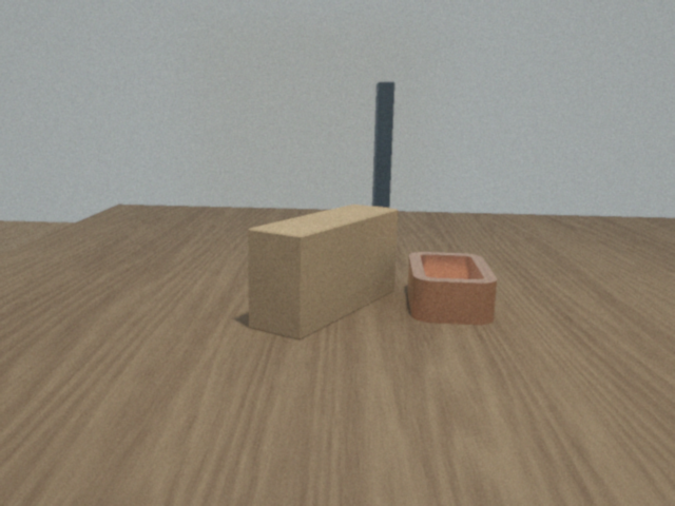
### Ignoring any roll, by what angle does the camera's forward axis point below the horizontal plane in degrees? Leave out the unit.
13

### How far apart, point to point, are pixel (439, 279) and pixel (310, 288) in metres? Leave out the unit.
0.083

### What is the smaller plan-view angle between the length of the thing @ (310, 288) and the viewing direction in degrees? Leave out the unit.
31

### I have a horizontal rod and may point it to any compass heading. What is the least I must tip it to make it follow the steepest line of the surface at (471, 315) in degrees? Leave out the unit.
90

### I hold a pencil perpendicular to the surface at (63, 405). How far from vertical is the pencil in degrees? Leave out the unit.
0

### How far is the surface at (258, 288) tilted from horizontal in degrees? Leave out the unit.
90

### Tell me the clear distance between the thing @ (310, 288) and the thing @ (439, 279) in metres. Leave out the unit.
0.009

